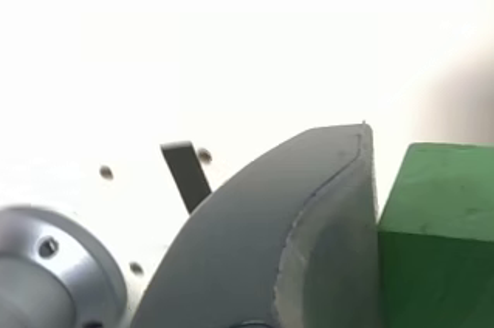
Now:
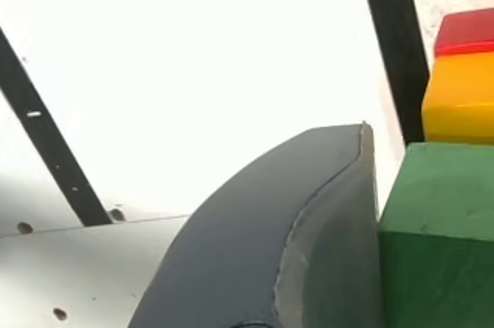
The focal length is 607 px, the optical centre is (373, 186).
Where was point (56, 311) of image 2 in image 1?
out of view
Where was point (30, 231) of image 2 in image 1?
out of view
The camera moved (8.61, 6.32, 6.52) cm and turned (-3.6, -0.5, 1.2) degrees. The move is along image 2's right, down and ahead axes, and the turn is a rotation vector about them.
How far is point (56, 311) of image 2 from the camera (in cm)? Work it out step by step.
Match in image 1: out of view, so can't triangulate
Depth ≈ 37.9 cm
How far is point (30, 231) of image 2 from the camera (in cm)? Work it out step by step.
Match in image 1: out of view, so can't triangulate
Depth ≈ 34.4 cm
